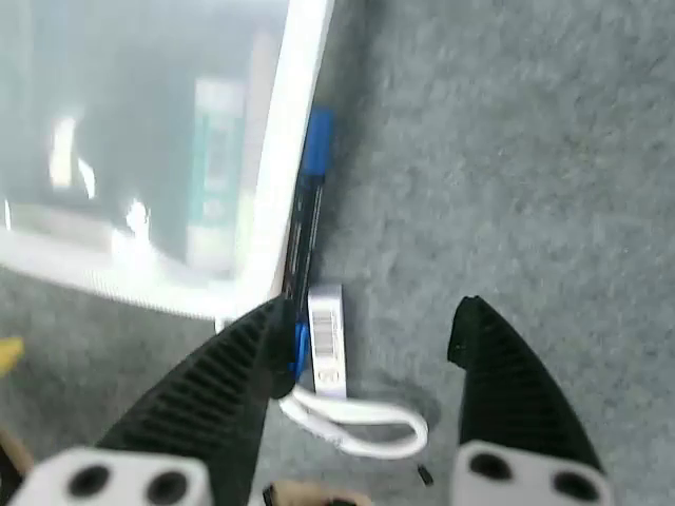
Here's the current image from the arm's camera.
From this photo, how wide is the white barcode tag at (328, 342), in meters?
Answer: around 0.016 meters
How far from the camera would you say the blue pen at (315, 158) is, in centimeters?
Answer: around 19.4 centimeters
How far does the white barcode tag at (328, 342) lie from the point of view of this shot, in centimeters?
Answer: around 22.7 centimeters
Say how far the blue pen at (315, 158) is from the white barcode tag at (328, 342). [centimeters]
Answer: around 8.7 centimeters
